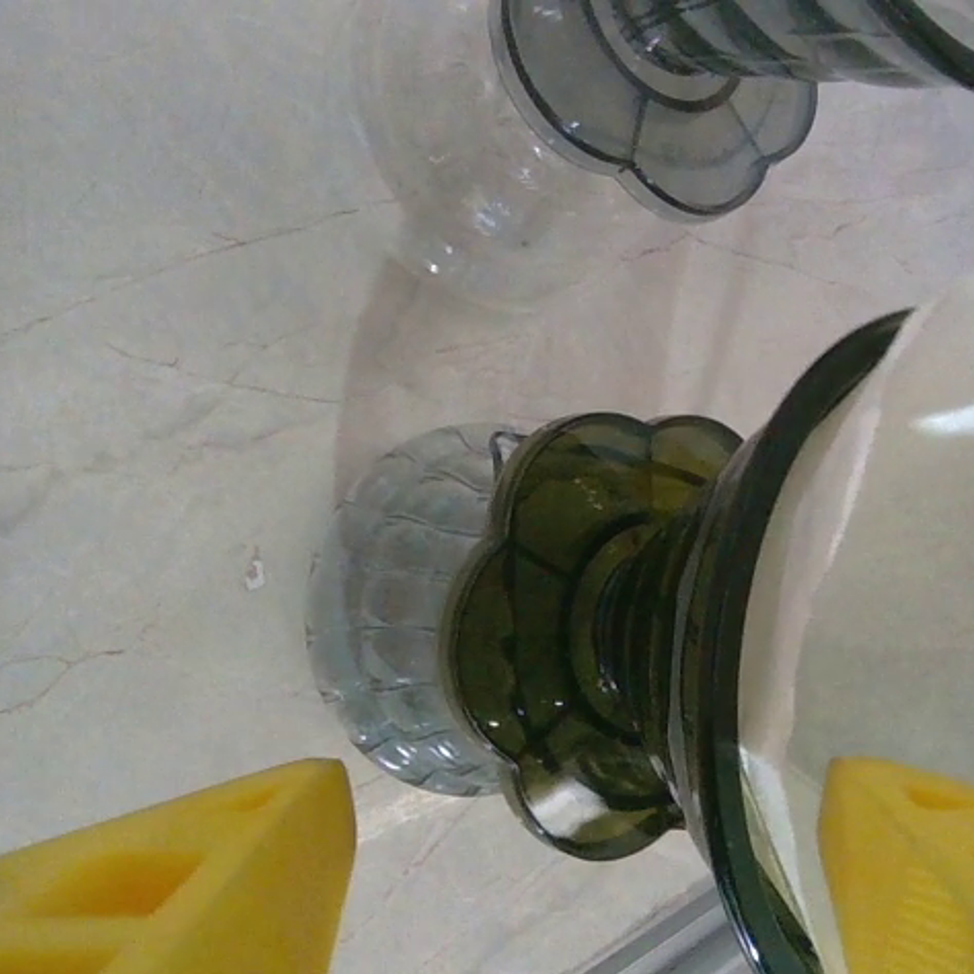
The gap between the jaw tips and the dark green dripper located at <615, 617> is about 6.8 cm.
